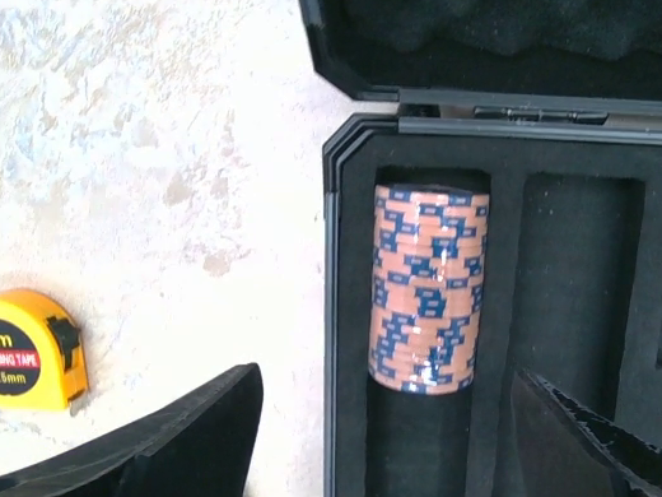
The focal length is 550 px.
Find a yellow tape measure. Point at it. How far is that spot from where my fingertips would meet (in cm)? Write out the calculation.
Where the fingertips would meet: pixel (385, 377), depth ≈ 14.8 cm
Yellow tape measure: pixel (14, 335), depth ≈ 25.7 cm
Ahead = object depth - fingertip depth = 25.7 - 14.8 = 10.9 cm
Right of the fingertips ≈ -18.1 cm
Down from the fingertips ≈ -0.1 cm
Straight-line distance = √(ahead² + right² + down²) = √(10.9² + (-18.1)² + (-0.1)²) = 21.1 cm
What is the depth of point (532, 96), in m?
0.175
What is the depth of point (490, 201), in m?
0.190
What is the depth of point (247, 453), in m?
0.132
